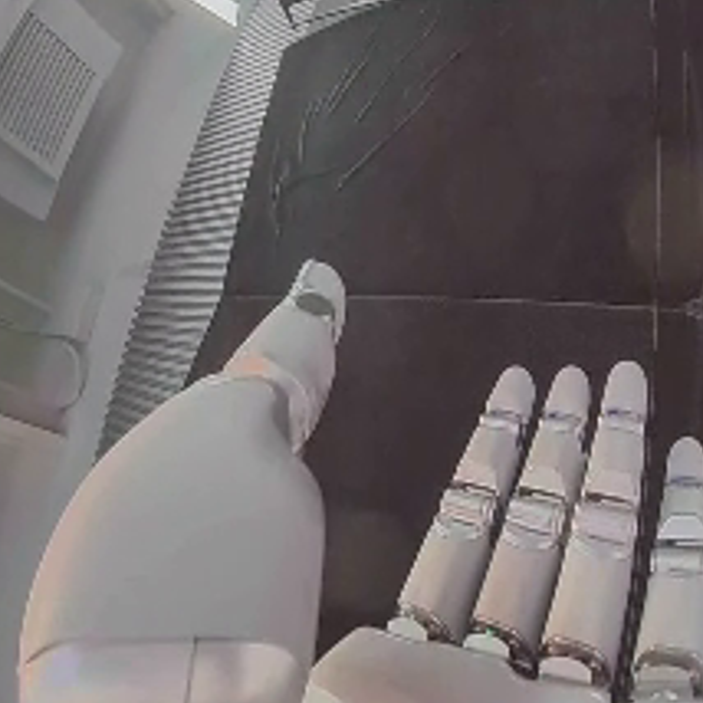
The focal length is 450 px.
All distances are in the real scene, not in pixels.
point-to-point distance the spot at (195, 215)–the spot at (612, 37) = 1.14m
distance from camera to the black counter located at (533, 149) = 0.73m
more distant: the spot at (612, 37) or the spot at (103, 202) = The spot at (103, 202)
